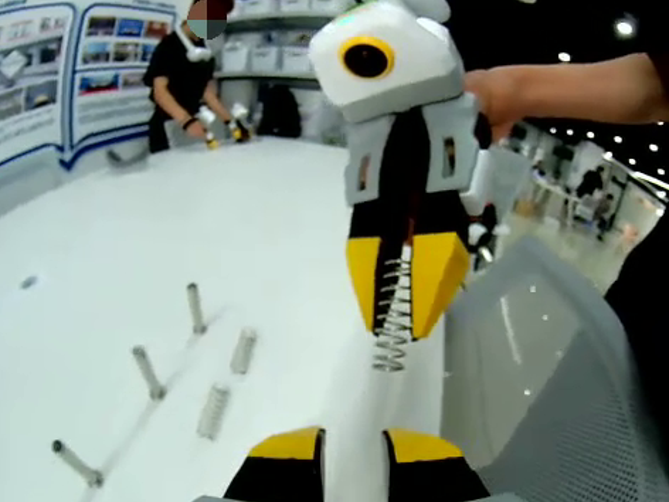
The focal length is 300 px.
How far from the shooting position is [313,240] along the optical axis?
52.6 centimetres

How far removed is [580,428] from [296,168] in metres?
1.051

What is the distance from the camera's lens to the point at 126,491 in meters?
0.126

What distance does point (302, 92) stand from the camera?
226.5 cm

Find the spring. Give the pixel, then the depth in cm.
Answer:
[389, 328], 14.0 cm

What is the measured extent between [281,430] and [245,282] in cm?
21.6

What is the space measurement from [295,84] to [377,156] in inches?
104.84

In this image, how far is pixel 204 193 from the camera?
0.688 m

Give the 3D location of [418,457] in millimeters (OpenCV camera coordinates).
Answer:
(25, 62, 73)

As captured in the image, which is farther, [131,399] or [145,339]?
[145,339]

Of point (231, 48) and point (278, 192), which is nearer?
point (278, 192)

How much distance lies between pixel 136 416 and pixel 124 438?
1.01 inches

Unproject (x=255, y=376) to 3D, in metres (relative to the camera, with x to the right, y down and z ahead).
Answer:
(-0.074, 0.114, 0.255)

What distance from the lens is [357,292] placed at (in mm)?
146

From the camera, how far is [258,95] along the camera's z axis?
2992mm

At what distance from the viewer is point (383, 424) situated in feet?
0.741

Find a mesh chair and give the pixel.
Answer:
(556, 394)

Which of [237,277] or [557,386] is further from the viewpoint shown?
[237,277]

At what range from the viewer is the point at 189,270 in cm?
39.0
